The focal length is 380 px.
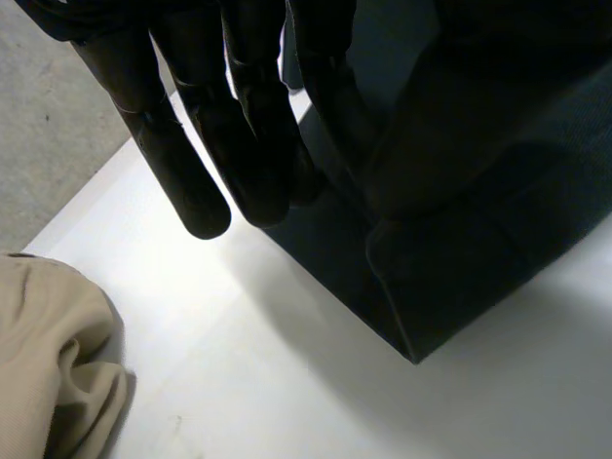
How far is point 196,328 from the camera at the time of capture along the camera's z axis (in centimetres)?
19.4

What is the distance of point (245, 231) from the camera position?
224mm

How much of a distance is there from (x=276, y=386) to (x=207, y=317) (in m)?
0.065

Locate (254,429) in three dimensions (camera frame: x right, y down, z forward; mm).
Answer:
(-19, 73, 138)

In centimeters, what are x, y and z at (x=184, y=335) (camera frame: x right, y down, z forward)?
(-6.2, 5.4, 19.5)

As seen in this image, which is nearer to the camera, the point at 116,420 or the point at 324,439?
the point at 324,439

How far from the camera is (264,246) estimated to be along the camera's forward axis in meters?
0.205

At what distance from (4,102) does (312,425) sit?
61.5 centimetres

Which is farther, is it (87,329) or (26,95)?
(26,95)

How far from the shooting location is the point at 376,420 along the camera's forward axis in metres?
0.118

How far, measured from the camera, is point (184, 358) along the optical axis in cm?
18.4

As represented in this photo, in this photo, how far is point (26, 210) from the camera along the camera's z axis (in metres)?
0.568

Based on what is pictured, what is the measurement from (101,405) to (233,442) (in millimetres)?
74

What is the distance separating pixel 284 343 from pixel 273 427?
0.032 m

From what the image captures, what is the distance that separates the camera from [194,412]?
15.8 centimetres

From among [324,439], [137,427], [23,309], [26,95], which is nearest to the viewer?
[324,439]

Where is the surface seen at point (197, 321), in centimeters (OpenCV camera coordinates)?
(-5.6, 4.7, 19.7)

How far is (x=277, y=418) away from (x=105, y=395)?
0.090 metres

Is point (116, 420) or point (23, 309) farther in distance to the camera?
point (23, 309)

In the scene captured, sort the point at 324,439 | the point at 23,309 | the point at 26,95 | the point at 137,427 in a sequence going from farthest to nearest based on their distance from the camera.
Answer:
1. the point at 26,95
2. the point at 23,309
3. the point at 137,427
4. the point at 324,439

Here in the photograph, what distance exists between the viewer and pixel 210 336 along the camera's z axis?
0.184 metres

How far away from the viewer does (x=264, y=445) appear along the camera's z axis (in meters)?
0.131

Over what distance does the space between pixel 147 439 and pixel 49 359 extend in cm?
5.4
